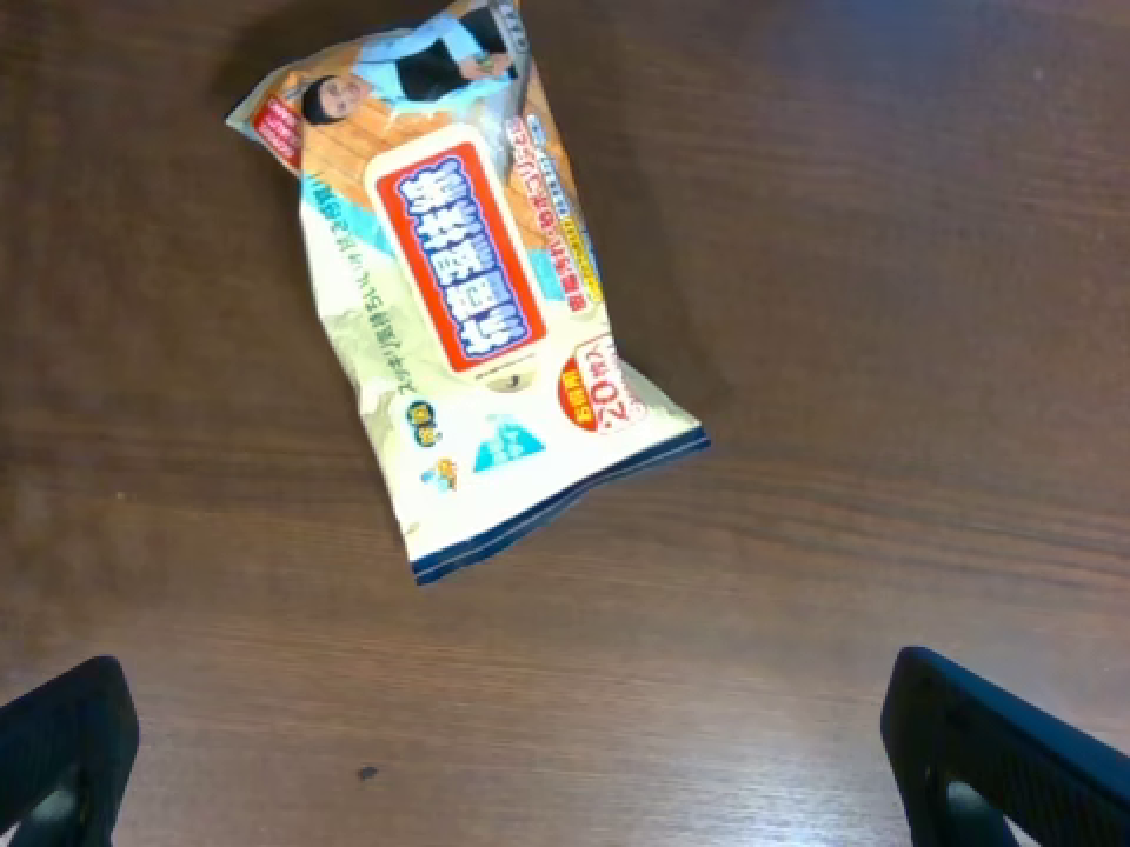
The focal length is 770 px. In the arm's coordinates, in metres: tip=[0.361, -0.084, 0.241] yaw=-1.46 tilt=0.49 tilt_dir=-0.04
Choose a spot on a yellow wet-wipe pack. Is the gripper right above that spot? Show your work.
Yellow wet-wipe pack: pixel (509, 412)
Going straight down, the gripper lands at: (468, 518)
Offset right in the image ≈ 0.017 m
Offset up in the image ≈ 0.044 m
Image right, in the arm's axes = (cos(yaw), sin(yaw)) = (cos(-1.46), sin(-1.46)) = (0.111, -0.994)
Image up, in the arm's axes = (-sin(yaw), cos(yaw)) = (0.994, 0.111)
Move = offset right × image right + offset up × image up = 0.017 × (0.111, -0.994) + 0.044 × (0.994, 0.111) = (0.046, -0.012) m
New position = tip + move = (0.361, -0.084) + (0.046, -0.012) = (0.407, -0.096) m
Length of the move = √(0.046² + (-0.012)²) = 0.048 m
Lined up (within 0.02 m)? 0.048 ≥ 0.02, so no
